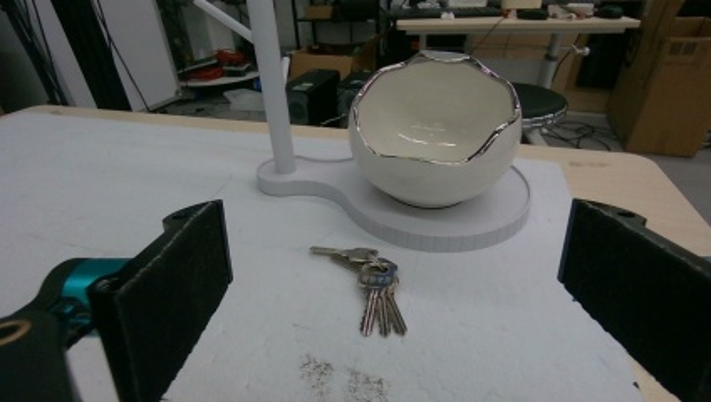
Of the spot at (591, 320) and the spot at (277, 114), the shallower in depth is the spot at (591, 320).
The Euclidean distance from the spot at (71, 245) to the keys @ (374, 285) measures 253 mm.
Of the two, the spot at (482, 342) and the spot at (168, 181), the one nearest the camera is the spot at (482, 342).
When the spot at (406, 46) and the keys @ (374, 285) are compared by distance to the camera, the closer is the keys @ (374, 285).
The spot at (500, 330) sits 216 mm from the camera.
